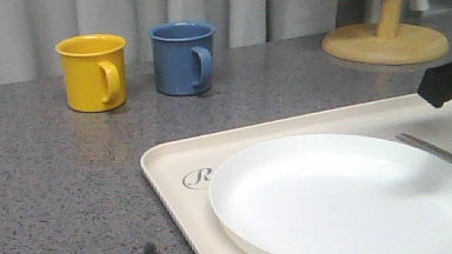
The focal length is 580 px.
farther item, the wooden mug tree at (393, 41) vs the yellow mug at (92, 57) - the wooden mug tree
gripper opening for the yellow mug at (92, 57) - 65 mm
